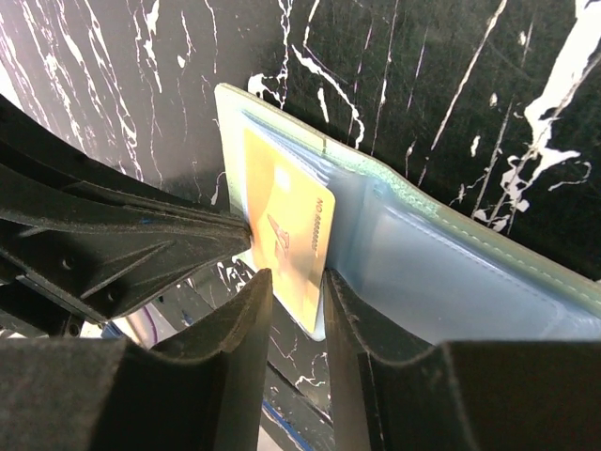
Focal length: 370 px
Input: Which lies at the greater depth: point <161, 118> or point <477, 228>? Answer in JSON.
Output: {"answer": "point <161, 118>"}
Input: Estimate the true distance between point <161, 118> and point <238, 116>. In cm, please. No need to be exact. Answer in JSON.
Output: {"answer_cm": 9}
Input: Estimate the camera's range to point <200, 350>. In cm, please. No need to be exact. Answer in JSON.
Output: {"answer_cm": 7}
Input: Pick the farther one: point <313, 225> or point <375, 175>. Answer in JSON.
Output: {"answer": "point <313, 225>"}
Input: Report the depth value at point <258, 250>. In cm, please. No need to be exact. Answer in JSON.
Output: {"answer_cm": 19}
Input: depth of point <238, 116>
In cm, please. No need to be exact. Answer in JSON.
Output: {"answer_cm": 15}
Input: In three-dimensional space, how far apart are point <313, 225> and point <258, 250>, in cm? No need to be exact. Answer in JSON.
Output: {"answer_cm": 5}
